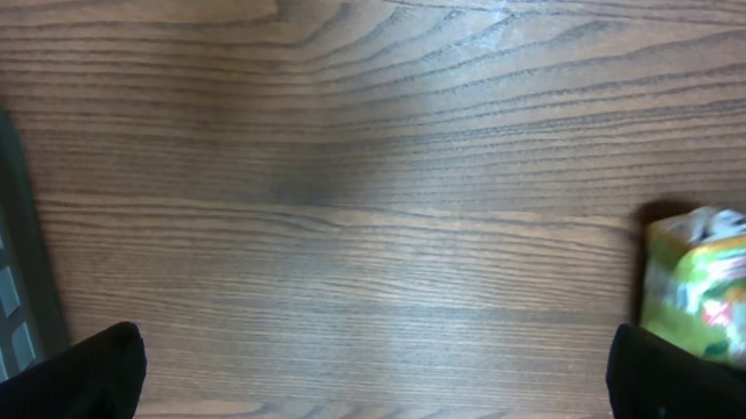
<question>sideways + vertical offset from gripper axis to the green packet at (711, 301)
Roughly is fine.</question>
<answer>Right by 0.21 m and down by 0.10 m</answer>
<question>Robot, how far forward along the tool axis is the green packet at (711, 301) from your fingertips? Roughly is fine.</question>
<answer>About 0.14 m</answer>
